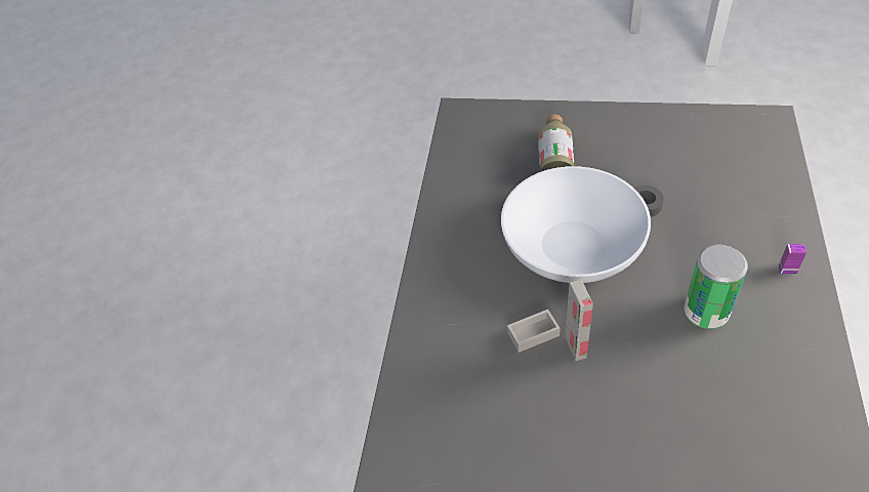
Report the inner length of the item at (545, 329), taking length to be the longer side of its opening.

approximately 0.060 m

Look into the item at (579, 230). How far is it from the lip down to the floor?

approximately 0.064 m

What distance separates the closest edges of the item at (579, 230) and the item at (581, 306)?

approximately 0.059 m

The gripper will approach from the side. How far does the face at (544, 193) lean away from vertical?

approximately 43°

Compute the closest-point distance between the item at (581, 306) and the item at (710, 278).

approximately 0.165 m

